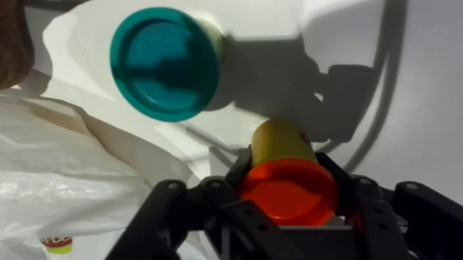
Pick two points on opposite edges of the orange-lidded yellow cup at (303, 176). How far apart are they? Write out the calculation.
True span ≈ 4.2 cm
Opposite edges: (252, 165), (335, 184)
Span in the image = √((335 − 252)² + (184 − 165)²) = 85 px
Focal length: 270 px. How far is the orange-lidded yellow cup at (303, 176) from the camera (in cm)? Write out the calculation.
Depth = focal length × true span / span in the image = 270 × 4.2 / 85 = 13.3 cm
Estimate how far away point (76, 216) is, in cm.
14.1
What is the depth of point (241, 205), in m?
0.099
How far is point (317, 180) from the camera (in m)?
0.133
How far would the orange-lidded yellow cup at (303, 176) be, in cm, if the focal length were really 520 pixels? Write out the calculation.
Depth = focal length × true span / span in the image = 520 × 4.2 / 85 = 25.7 cm
